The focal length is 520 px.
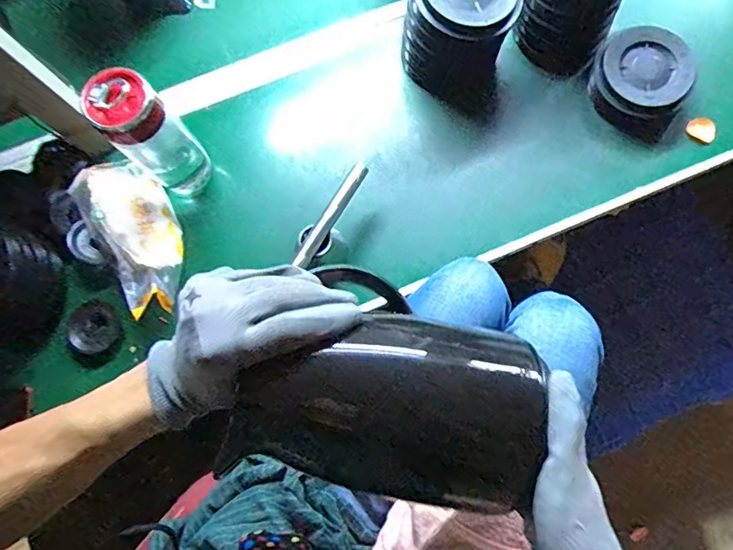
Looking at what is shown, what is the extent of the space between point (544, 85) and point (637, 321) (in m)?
0.535

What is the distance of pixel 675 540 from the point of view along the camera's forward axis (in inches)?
45.66

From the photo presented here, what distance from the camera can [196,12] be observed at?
2.424ft

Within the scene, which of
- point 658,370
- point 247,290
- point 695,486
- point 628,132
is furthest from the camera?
point 695,486

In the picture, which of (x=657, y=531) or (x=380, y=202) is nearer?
(x=380, y=202)

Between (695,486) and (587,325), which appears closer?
(587,325)

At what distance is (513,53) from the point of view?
0.679m

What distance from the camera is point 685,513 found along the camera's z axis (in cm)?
116.0

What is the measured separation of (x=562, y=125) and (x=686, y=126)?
15.5 centimetres

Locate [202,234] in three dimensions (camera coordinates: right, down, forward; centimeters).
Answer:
(-21.5, -5.4, 69.7)

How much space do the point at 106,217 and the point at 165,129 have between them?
0.126m

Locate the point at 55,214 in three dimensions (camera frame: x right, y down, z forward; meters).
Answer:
(-0.365, -0.071, 0.636)

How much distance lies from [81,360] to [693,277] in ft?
3.445

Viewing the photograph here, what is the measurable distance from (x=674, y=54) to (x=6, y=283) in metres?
0.815

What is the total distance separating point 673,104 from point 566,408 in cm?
49.0

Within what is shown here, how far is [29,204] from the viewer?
616mm

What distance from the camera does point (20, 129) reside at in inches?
23.62

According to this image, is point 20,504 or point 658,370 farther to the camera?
point 658,370

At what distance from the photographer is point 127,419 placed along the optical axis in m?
0.355

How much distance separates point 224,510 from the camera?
0.539 m

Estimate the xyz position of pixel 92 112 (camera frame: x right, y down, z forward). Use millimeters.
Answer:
(-254, -152, 499)

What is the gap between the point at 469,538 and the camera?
46.7cm

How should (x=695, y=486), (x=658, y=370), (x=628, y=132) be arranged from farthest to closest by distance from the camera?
(x=695, y=486) → (x=658, y=370) → (x=628, y=132)
